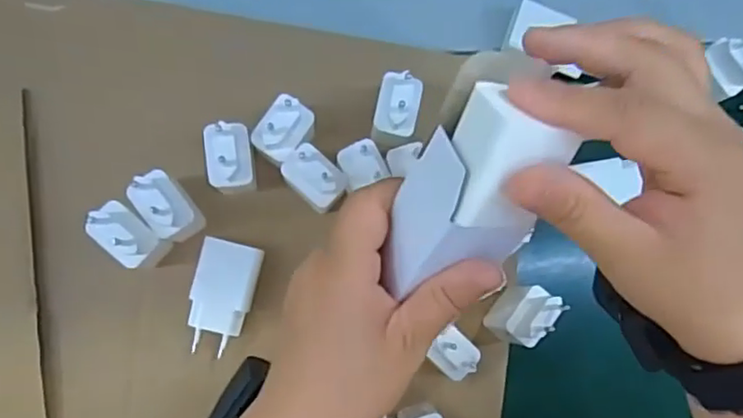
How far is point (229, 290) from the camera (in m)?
0.409
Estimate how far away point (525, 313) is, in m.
0.421
